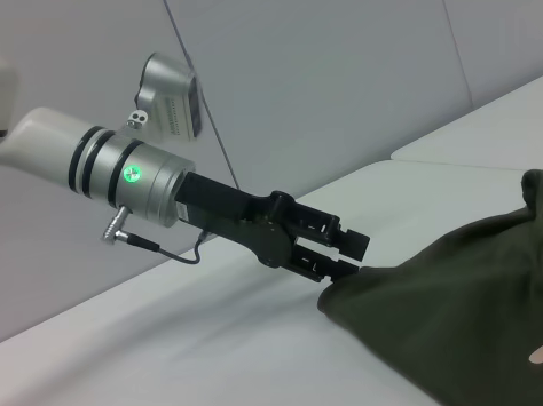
From where the picture was taken, the shirt located at (501, 321) is about 444 mm away.
From where the picture was taken, point (330, 317) is about 541 mm away.
From where the picture was taken, point (461, 146) is about 865 mm away.
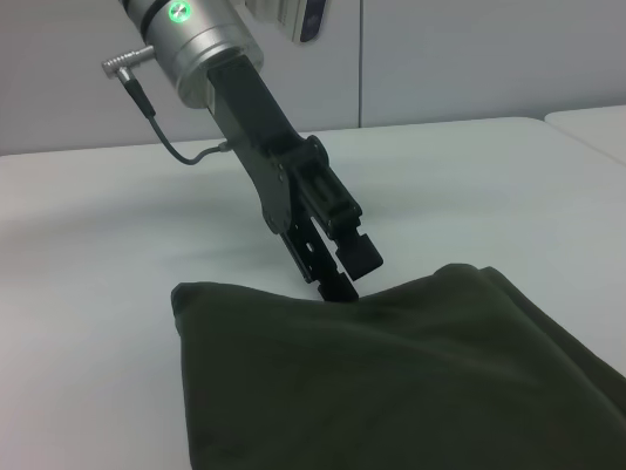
From where the picture was taken, point (19, 318) is about 440 mm away.
From where the picture was taken, the shirt located at (415, 402) is about 348 mm away.
From where the picture was taken, point (4, 151) is about 725 mm away.
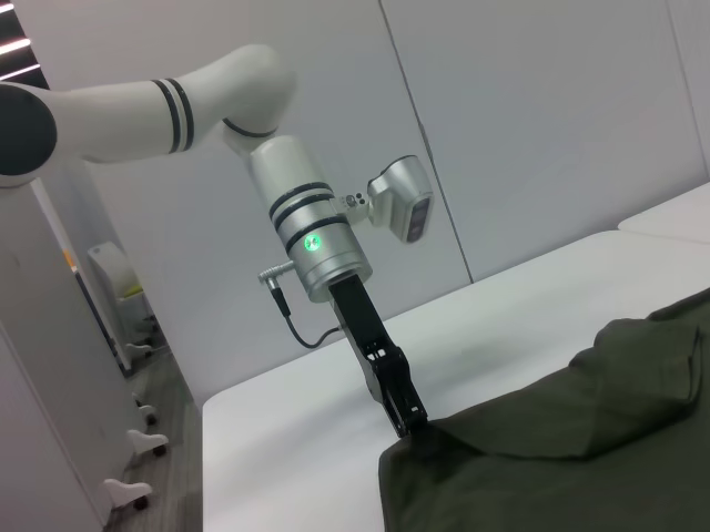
From where the picture was taken, the wheeled stand located at (141, 442) is about 2398 mm away.
From where the picture was taken, the grey wall located at (533, 133) is about 912 mm away.
From where the picture was taken, point (134, 90) is about 523 mm away.
